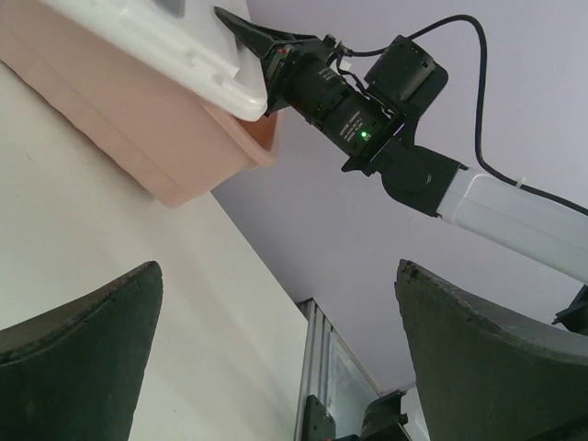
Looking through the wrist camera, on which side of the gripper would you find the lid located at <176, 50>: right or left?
left
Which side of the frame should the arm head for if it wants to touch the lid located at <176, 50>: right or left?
left
